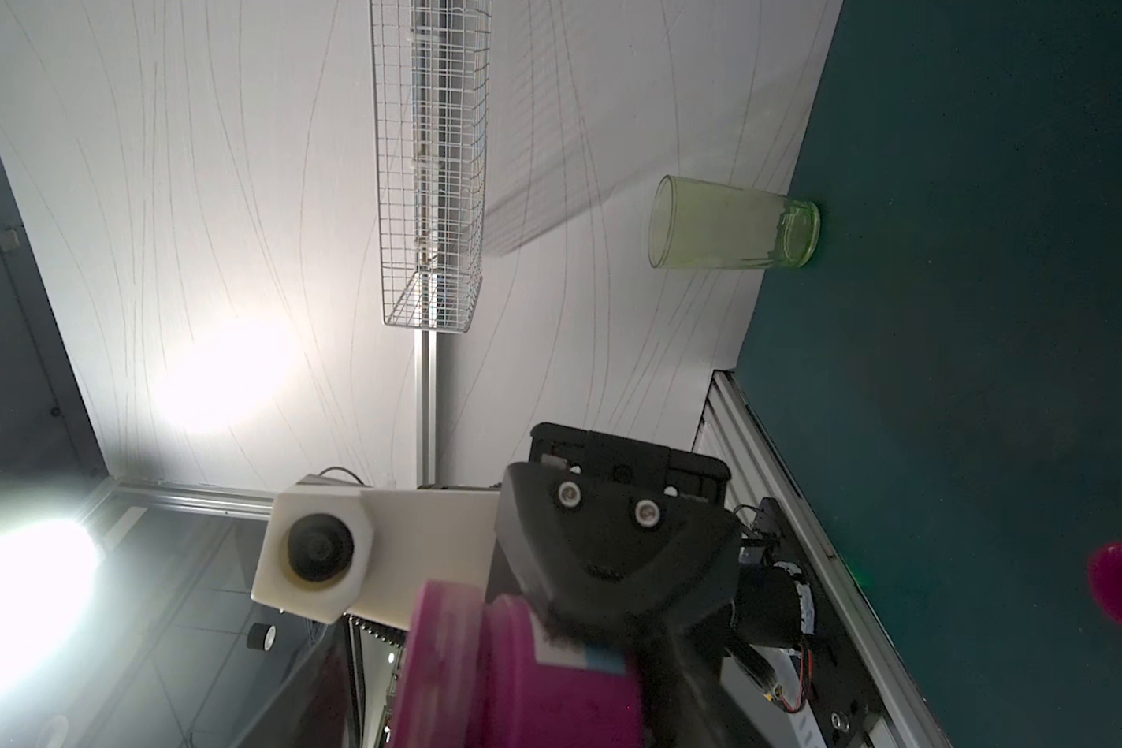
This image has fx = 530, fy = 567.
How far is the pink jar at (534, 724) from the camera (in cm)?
7.8
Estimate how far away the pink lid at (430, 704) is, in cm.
7.8
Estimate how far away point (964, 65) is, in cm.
33.7
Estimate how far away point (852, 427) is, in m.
0.44
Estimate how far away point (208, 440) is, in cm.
92.4
